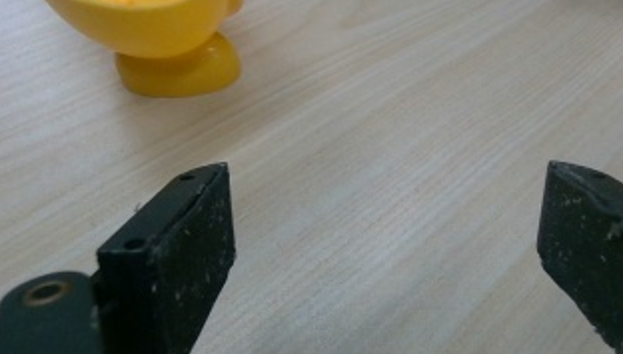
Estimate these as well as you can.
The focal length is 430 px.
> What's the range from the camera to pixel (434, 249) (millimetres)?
Around 143 mm.
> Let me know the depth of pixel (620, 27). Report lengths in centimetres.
It's roughly 22.1 cm from the lens.
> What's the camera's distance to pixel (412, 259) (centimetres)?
14.1 cm.
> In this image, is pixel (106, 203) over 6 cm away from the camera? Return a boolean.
true
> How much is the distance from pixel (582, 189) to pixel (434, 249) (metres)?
roughly 0.071 m
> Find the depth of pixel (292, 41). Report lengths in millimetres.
Depth: 210 mm.
